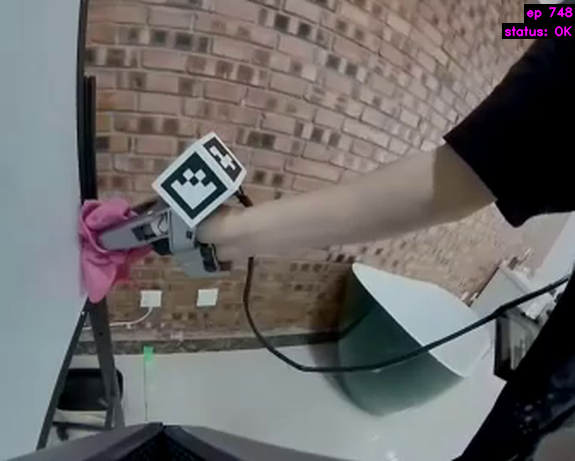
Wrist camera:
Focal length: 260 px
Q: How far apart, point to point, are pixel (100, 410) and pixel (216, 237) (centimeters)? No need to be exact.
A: 79
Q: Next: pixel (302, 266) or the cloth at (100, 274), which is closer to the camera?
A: cloth at (100, 274)
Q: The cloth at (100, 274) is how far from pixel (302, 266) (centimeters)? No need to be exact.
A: 97
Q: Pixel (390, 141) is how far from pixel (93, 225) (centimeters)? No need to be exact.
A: 108
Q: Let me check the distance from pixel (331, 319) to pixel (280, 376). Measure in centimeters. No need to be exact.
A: 46
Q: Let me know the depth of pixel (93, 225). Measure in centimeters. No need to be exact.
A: 26
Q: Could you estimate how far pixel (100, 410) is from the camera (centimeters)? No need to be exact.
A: 54
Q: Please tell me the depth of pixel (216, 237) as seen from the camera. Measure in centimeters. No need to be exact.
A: 29
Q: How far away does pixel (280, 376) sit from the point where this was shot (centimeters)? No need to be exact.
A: 123
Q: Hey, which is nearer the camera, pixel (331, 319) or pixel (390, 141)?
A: pixel (390, 141)
